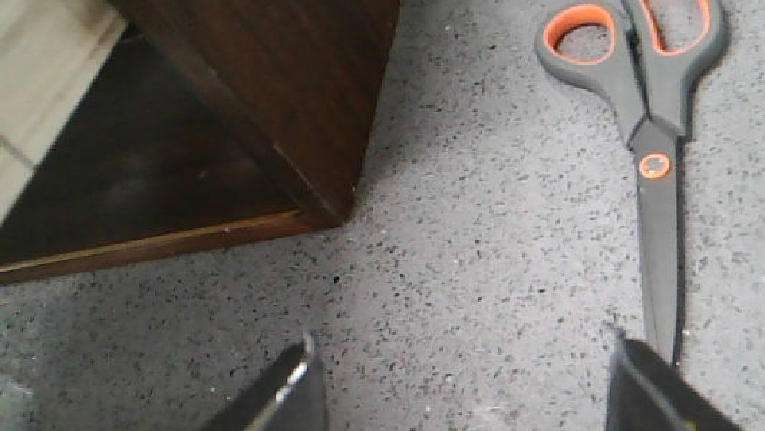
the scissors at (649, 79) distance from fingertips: 15 centimeters
